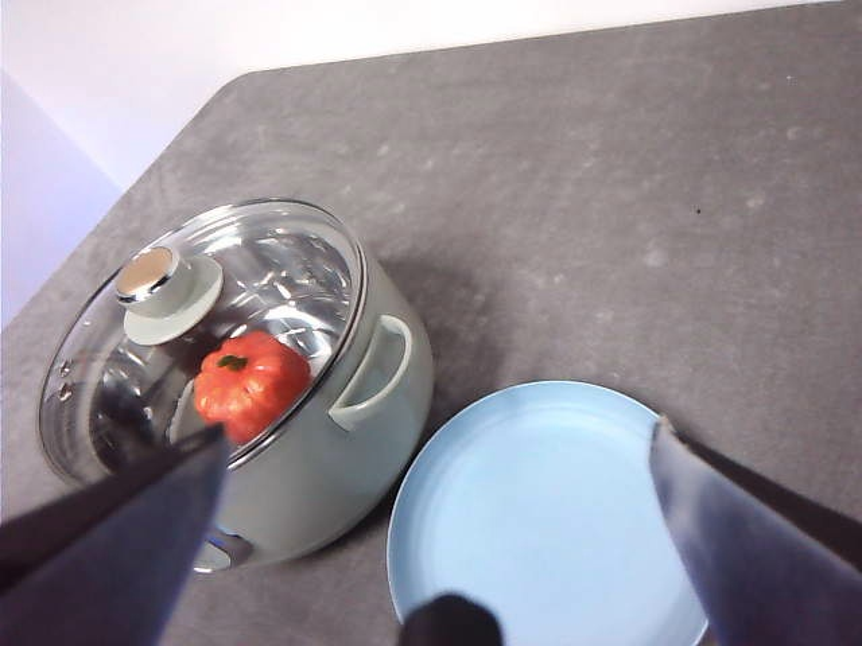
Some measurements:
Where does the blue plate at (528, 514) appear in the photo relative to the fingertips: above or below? below
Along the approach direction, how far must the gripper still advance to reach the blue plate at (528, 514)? 20.5 cm
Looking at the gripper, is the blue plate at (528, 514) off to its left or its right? right
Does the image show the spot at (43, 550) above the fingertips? no
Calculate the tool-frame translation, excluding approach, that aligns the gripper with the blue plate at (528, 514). right by 5.7 cm, then down by 18.6 cm
